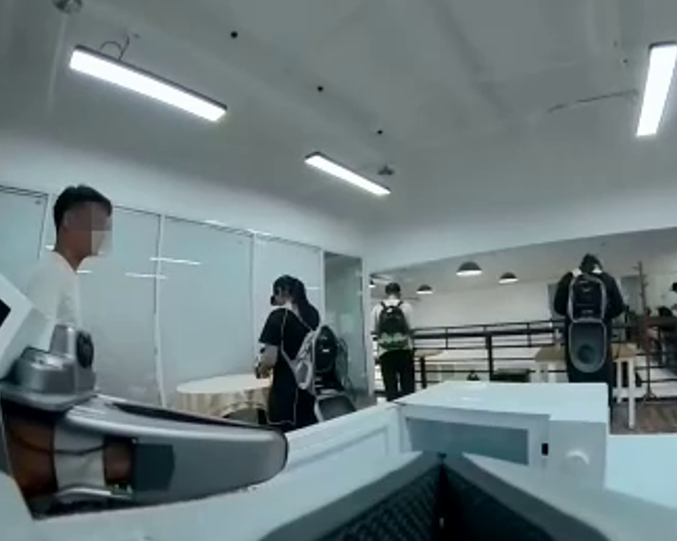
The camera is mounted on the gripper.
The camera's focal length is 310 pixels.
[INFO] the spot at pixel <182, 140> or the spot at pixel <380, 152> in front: The spot at pixel <182, 140>
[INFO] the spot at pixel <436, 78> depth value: 2.86 meters
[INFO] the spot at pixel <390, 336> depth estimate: 3.01 meters
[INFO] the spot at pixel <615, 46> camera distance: 1.80 meters
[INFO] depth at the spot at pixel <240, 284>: 3.68 meters
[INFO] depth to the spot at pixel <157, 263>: 3.08 meters
